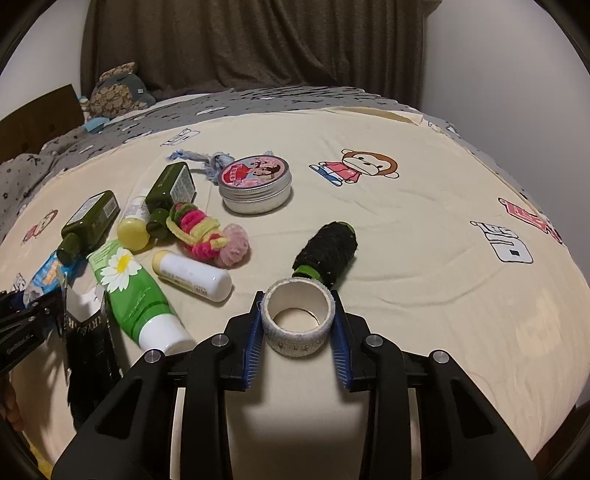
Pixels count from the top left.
What's the straight distance from the surface at column 417, row 72 over to the surface at column 214, row 168, in inches?
68.2
What's the straight distance from the surface at column 418, row 123 over to the surface at column 142, row 178, in inches?
22.0
What's the straight distance from the surface at column 238, row 370 over to the surface at column 319, row 284, in inches?
2.2
The surface at column 238, row 370 vs the surface at column 319, row 284: is the first one farther from the camera?
No
